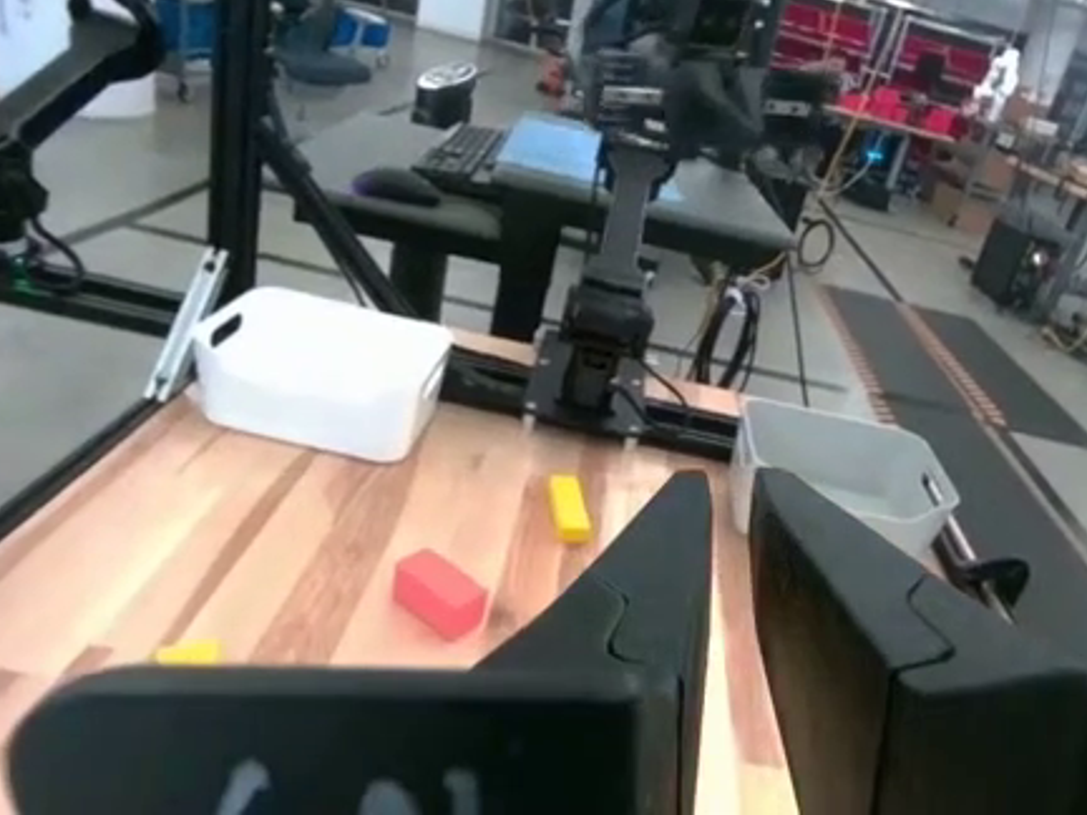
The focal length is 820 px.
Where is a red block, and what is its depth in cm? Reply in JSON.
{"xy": [439, 592], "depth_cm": 55.0}
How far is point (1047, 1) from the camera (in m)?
4.84
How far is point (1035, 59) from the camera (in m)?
4.96
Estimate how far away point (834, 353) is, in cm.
361.6
